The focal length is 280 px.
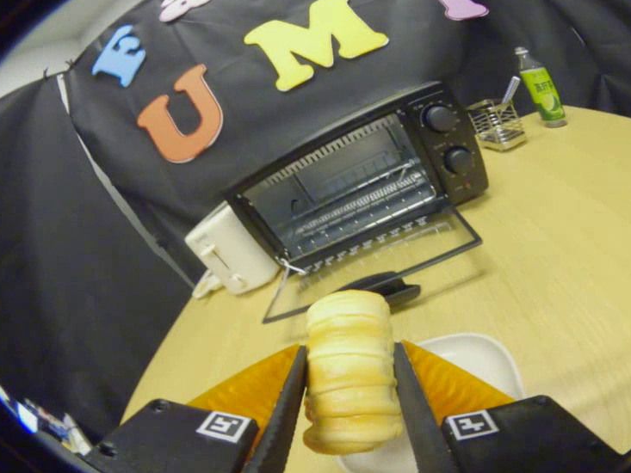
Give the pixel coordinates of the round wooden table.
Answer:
(621, 225)

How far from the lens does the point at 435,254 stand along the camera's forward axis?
0.308 meters

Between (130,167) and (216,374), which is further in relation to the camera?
(130,167)

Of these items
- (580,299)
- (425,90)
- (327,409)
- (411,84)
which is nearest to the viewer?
(327,409)

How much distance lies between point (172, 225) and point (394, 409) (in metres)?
1.007

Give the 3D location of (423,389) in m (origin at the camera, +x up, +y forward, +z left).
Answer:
(-0.068, 0.088, -0.040)

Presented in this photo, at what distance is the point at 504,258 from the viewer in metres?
0.234

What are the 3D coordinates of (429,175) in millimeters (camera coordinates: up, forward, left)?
(88, 322, -140)

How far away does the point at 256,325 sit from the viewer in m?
0.381

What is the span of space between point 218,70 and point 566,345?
3.342 ft

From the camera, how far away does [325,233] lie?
16.87 inches

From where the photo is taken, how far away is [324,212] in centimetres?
45.3

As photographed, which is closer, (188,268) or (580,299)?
(580,299)

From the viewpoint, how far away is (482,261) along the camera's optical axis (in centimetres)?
25.1

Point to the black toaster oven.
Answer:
(364, 175)

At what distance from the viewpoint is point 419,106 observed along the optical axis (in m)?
0.270

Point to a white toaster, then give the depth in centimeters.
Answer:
(230,251), 46.6 centimeters

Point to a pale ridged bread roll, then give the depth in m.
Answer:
[349,367], 0.114 m

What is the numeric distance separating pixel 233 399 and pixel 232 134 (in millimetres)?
821

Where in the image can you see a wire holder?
(497,124)

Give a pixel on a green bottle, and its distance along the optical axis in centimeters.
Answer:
[540, 88], 32.7 centimeters

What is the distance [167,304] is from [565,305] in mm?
1072

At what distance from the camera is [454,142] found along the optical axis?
0.938 ft
